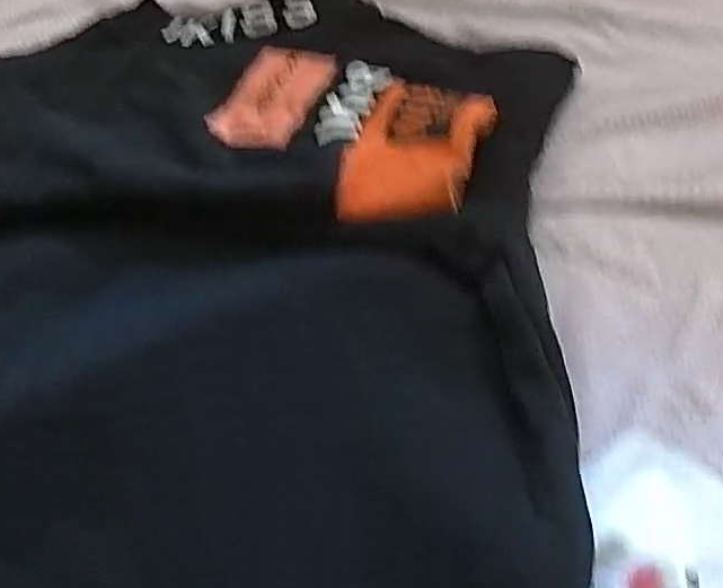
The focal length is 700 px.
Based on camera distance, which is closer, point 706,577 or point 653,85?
point 706,577

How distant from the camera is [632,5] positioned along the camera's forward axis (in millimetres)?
406

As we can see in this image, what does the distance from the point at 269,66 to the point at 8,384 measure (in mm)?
205

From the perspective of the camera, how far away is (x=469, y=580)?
0.555 ft

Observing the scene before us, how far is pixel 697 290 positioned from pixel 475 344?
98 millimetres

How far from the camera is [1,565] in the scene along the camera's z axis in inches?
6.97

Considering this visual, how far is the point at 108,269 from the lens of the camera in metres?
0.263

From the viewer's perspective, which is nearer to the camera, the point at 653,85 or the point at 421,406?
the point at 421,406

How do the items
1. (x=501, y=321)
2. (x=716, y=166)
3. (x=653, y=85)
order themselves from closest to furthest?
(x=501, y=321) → (x=716, y=166) → (x=653, y=85)

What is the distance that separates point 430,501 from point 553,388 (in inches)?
2.23

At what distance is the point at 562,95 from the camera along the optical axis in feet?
1.090

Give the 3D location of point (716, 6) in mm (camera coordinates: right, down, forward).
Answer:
(244, -215, 415)

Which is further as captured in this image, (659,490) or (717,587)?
(659,490)

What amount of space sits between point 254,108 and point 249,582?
22.3cm

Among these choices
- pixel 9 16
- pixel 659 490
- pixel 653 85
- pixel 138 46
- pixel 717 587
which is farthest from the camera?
pixel 9 16

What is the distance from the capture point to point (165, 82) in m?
0.337

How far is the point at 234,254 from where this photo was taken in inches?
10.37

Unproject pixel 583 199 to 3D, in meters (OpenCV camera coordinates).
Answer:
(0.095, -0.043, 0.288)

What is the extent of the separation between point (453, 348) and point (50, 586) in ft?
0.487

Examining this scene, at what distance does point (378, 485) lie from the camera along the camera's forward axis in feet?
0.631

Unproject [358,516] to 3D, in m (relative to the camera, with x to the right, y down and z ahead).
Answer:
(-0.001, 0.062, 0.186)

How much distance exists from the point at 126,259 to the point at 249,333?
0.073 meters

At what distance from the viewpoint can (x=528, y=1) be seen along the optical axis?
0.404 metres
